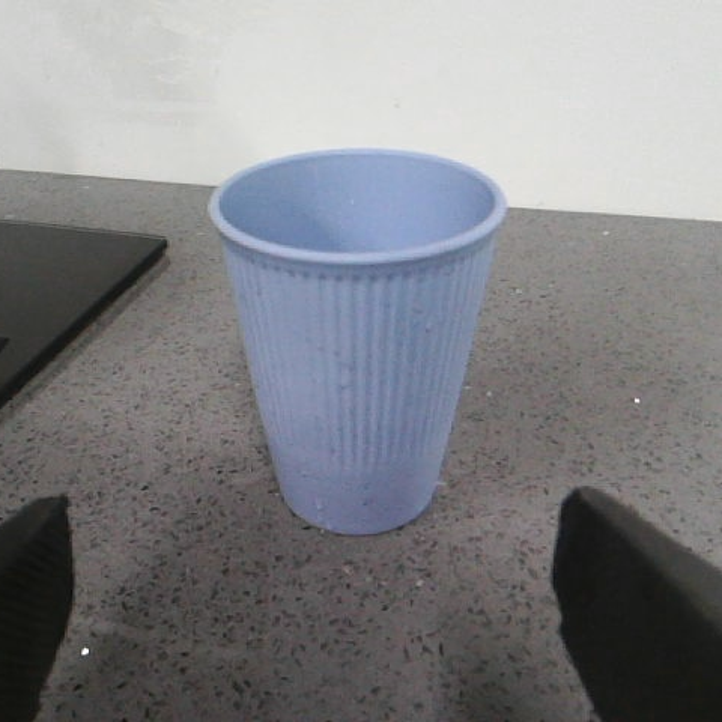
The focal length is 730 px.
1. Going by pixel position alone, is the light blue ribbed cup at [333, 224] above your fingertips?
yes
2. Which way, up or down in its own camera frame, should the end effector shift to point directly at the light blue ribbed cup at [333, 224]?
up
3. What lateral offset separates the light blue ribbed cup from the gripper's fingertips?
right 0.4 centimeters
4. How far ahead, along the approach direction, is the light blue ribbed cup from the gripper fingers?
~12.8 centimeters
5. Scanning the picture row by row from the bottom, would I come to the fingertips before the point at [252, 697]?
no
